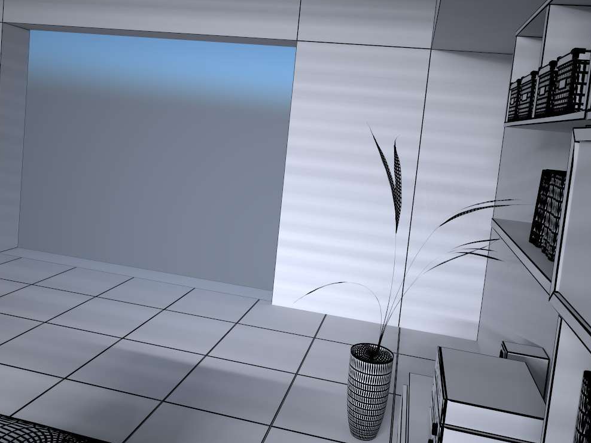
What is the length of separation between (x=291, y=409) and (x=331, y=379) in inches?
18.0

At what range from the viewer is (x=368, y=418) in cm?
271

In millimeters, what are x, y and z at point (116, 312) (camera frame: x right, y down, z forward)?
(-1346, 683, 4061)

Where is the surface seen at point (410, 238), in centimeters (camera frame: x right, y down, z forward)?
(91, 13, 423)

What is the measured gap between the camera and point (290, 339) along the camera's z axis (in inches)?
154

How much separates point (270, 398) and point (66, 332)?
1.53 meters

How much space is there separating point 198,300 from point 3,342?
150 cm

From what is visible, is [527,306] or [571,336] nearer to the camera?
[571,336]

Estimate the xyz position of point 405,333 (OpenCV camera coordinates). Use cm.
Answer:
(86, 87, 424)

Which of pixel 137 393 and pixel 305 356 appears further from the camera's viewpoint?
pixel 305 356

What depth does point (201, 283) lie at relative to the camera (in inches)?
196

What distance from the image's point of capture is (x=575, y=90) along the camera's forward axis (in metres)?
1.30

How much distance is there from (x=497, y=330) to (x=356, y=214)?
4.53 feet

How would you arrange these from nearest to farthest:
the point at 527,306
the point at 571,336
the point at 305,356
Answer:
the point at 571,336, the point at 527,306, the point at 305,356

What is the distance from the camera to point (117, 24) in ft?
14.7

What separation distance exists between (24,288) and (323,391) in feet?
8.75

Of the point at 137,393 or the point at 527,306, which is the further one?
the point at 137,393

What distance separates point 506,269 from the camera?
3370mm

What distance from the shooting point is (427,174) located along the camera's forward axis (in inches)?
162

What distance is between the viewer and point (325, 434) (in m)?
2.80

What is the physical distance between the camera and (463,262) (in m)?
4.17

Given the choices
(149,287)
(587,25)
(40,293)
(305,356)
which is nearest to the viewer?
(587,25)

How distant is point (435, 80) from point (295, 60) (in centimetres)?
112
